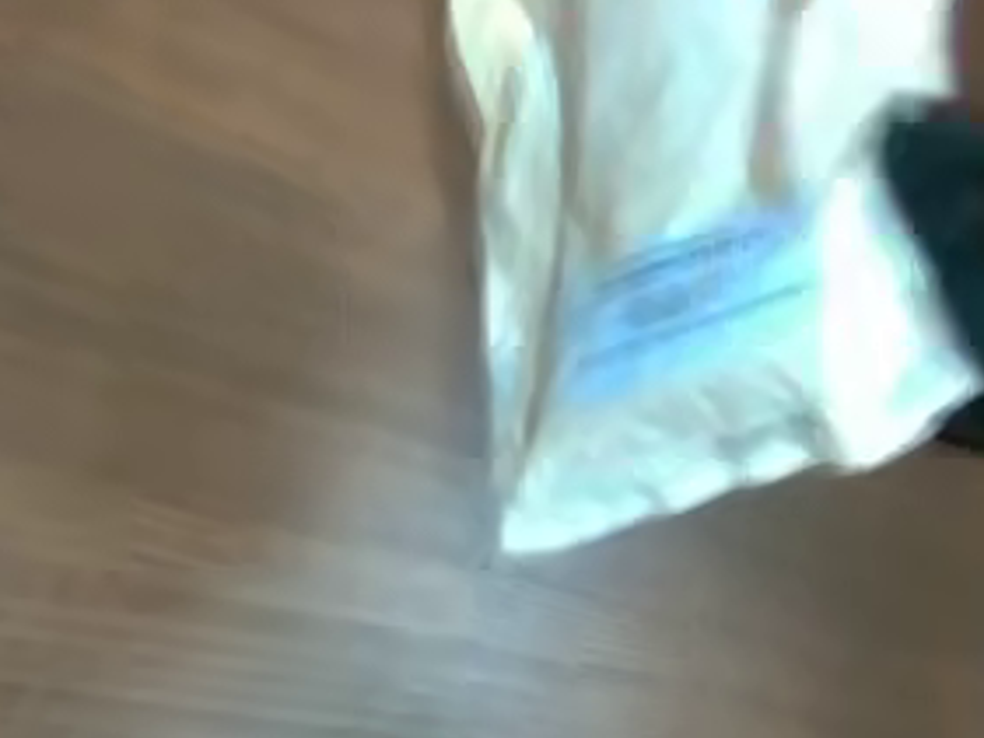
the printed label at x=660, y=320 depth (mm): 280
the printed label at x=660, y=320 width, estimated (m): 0.03
